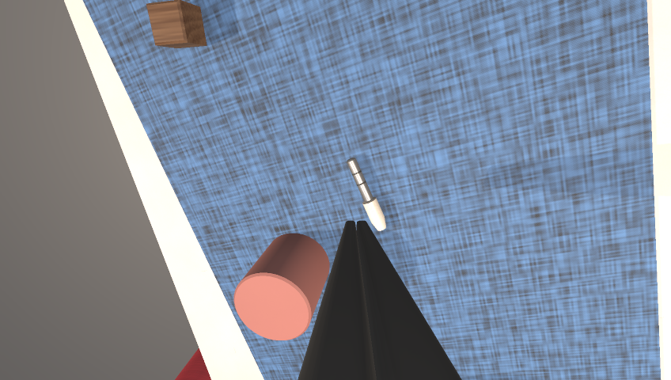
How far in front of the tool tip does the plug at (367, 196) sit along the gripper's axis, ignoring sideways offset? 5.0 cm
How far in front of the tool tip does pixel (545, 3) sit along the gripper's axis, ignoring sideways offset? 5.1 cm
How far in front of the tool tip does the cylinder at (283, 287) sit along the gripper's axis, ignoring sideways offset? 1.0 cm
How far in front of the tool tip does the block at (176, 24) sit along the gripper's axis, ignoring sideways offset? 6.8 cm
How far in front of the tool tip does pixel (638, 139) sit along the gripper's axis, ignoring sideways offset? 3.3 cm
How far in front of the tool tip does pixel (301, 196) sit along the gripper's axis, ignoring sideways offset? 6.6 cm
